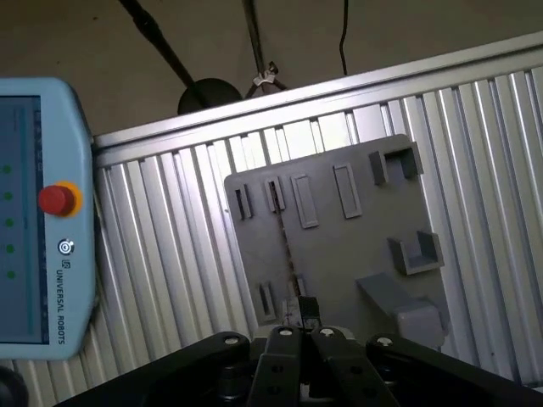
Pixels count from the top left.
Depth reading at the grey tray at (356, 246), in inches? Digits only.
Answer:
14.4
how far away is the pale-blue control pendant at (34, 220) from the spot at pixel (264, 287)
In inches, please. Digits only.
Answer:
9.9
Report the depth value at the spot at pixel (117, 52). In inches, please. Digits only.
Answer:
46.0
